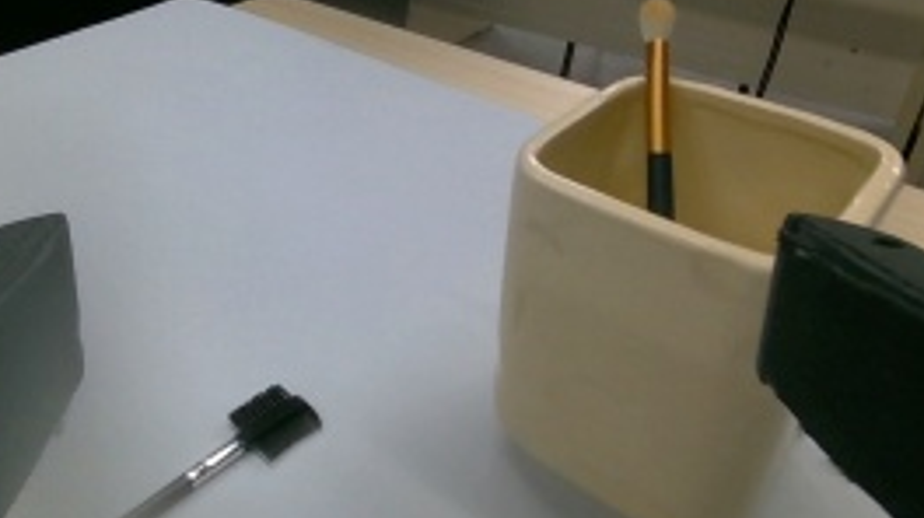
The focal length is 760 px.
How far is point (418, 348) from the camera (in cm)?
30.0
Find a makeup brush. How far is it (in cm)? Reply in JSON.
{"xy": [656, 15], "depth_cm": 23.4}
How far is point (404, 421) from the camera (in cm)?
27.0
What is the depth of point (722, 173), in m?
0.24
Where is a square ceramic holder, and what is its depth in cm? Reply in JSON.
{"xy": [638, 407], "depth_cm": 20.2}
